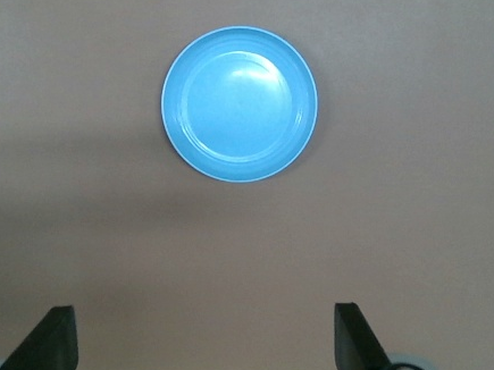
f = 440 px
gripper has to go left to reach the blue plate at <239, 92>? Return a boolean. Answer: false
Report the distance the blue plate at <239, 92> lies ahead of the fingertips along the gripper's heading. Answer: 41.9 centimetres
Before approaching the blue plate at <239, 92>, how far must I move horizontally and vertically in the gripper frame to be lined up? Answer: 2.0 centimetres to the right, 8.7 centimetres up
